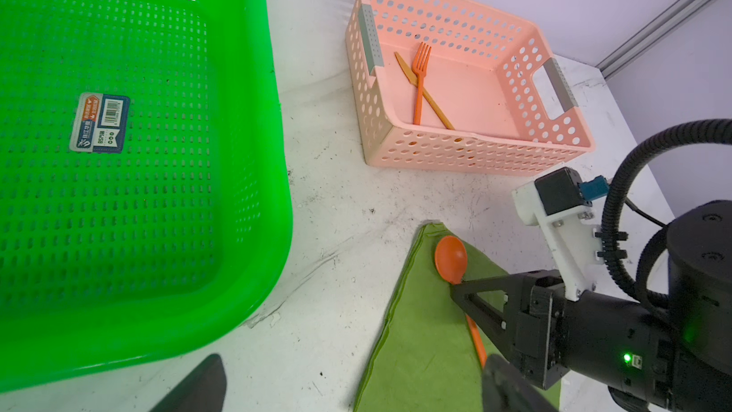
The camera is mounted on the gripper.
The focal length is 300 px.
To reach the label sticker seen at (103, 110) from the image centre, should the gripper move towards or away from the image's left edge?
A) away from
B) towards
B
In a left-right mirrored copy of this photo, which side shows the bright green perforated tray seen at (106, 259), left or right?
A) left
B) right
B
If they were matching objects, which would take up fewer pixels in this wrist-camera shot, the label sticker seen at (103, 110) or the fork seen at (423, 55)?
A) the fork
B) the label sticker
A
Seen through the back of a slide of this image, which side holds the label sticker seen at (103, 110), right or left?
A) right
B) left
A
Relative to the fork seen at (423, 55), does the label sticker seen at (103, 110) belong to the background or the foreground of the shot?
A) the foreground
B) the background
A
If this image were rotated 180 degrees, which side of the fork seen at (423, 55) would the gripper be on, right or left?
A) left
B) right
B
